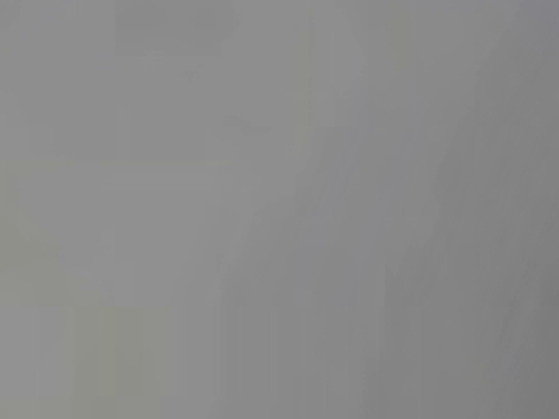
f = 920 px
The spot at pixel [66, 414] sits 23.3 in from the camera.
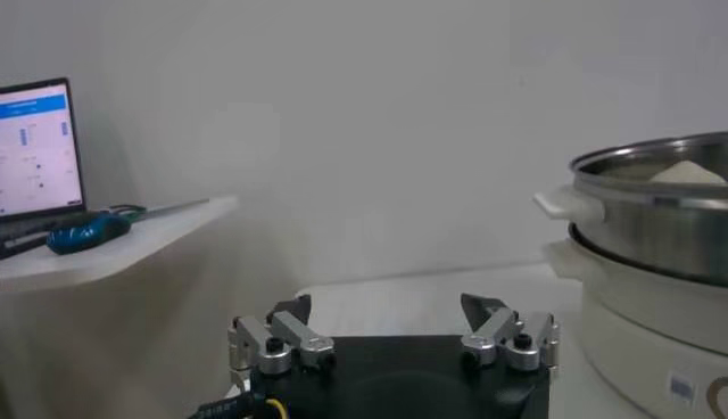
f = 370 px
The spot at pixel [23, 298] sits 34.3 in from the camera.
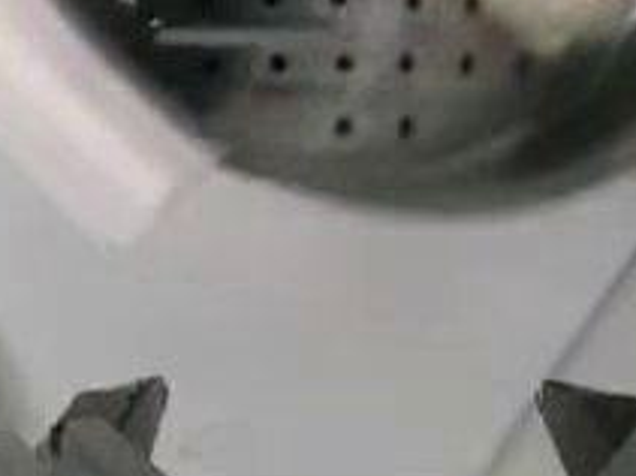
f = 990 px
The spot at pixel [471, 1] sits 14.1 in from the camera.
